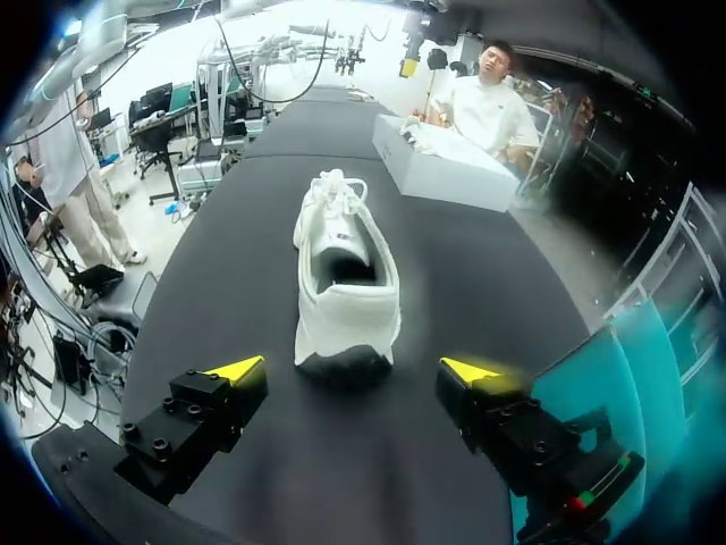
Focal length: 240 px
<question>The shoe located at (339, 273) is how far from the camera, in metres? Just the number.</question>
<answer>0.222</answer>
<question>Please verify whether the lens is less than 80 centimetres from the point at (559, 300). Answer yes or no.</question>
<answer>Yes.</answer>
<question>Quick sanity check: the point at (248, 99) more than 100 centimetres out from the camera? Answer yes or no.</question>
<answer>Yes.</answer>
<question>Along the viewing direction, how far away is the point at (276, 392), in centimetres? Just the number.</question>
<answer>19.2</answer>
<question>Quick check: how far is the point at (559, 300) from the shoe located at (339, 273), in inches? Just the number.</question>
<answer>16.2</answer>
